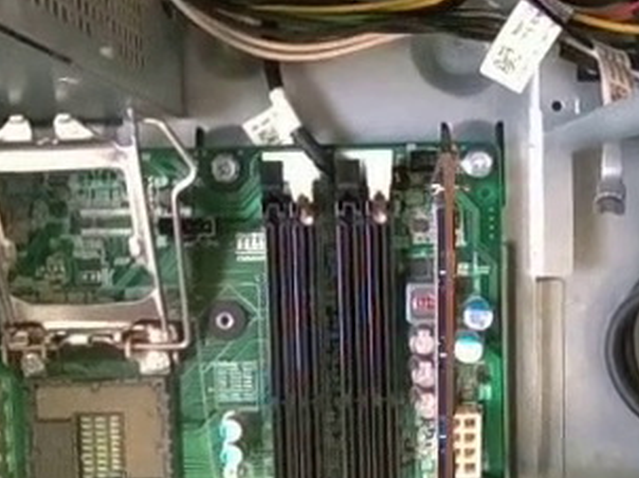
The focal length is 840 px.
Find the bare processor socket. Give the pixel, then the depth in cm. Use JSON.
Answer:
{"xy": [96, 398], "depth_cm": 24.6}

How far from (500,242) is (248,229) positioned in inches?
2.86

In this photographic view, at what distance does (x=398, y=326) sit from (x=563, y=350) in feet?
0.186

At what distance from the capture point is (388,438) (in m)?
0.237

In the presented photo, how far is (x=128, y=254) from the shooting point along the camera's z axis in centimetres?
24.6

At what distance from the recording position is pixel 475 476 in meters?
0.233

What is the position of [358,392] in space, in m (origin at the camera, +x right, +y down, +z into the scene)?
(0.011, 0.044, 0.237)

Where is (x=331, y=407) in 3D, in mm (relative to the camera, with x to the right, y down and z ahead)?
(4, 48, 238)

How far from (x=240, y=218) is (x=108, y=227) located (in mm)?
38

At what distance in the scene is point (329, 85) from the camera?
0.250m

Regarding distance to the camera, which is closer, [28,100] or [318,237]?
[28,100]

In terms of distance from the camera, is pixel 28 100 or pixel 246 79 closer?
pixel 28 100

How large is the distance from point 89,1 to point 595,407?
0.185 metres

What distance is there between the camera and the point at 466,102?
24.9cm

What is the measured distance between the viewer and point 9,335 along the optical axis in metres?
0.243

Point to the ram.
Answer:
(445, 335)

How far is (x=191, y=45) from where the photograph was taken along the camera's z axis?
0.252 m

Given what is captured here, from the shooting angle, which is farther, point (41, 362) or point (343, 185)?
point (41, 362)

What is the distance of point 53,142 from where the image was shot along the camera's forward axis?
219 mm
